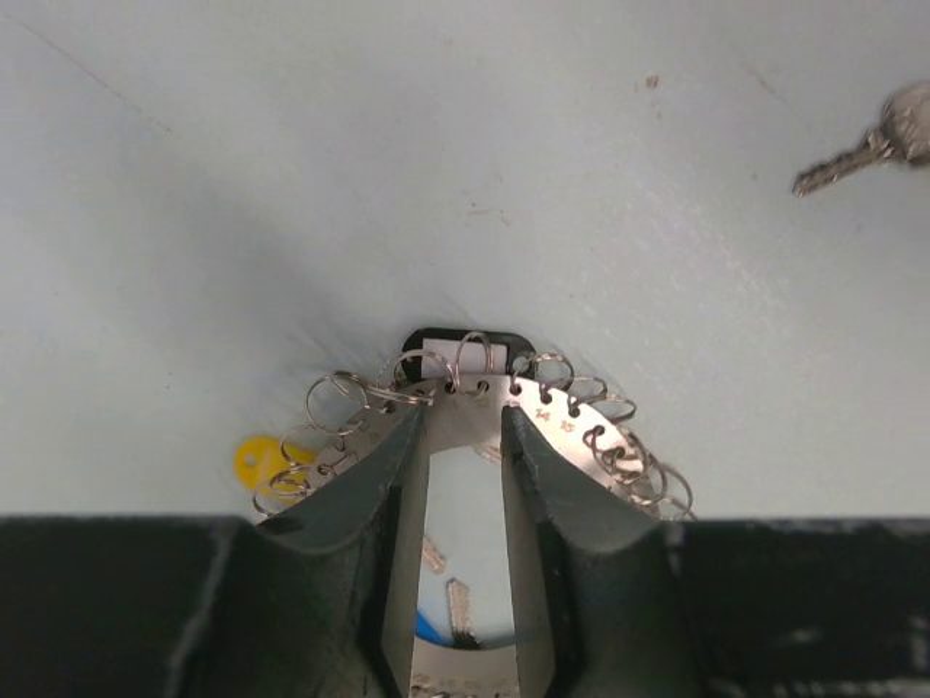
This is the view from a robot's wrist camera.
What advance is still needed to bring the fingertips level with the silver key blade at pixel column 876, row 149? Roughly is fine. around 9 cm
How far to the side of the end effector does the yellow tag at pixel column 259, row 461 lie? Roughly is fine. left by 8 cm
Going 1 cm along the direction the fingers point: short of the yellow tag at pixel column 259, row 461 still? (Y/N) Y
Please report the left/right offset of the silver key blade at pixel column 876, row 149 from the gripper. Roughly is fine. right by 14 cm
